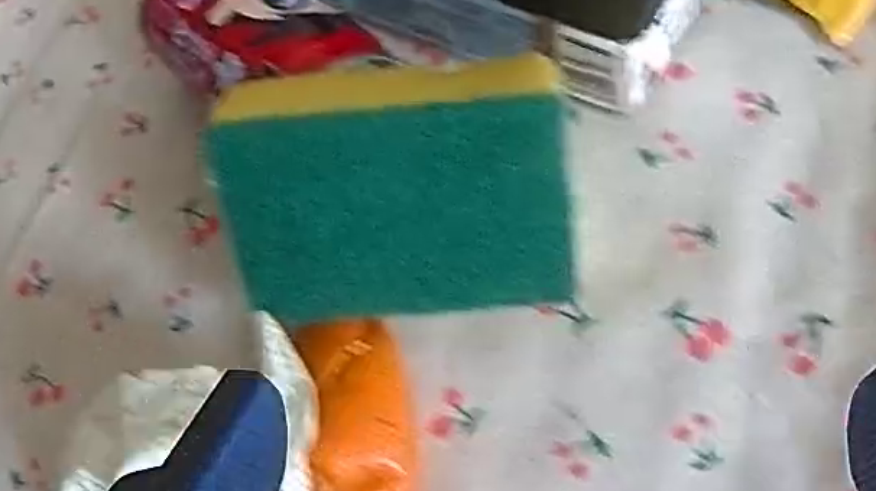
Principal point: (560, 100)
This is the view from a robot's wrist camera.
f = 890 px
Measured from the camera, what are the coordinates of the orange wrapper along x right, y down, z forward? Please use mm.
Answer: (-52, 70, 205)
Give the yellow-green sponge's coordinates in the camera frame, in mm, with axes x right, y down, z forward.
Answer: (-38, 9, 208)
